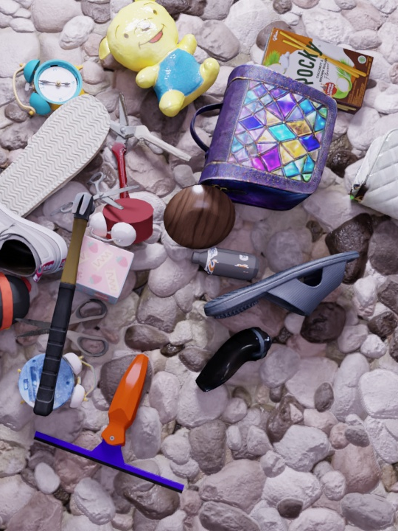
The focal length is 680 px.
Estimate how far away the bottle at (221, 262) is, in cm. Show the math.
Edges: (191, 257), (259, 269)
True size parallel to the image plane ≈ 11.5 cm
Apparent size = √((259 - 191)² + (269 - 257)²) = 69 px
Distance = focal length · true size / apparent size = 680 · 11.5 / 69 = 113.3 cm
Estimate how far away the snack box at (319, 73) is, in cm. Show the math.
Edges: (263, 53), (367, 87)
True size parallel to the image plane ≈ 19.4 cm
Apparent size = √((367 - 263)² + (87 - 53)²) = 109 px
Distance = focal length · true size / apparent size = 680 · 19.4 / 109 = 121.0 cm
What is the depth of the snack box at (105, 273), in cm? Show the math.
Edges: (110, 243), (90, 295)
True size parallel to the image plane ≈ 9.0 cm
Apparent size = √((110 - 90)² + (295 - 243)²) = 56 px
Distance = focal length · true size / apparent size = 680 · 9.0 / 56 = 109.3 cm
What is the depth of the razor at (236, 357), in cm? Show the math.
Edges: (195, 381), (267, 333)
True size parallel to the image plane ≈ 14.1 cm
Apparent size = √((267 - 195)² + (381 - 333)²) = 87 px
Distance = focal length · true size / apparent size = 680 · 14.1 / 87 = 110.2 cm
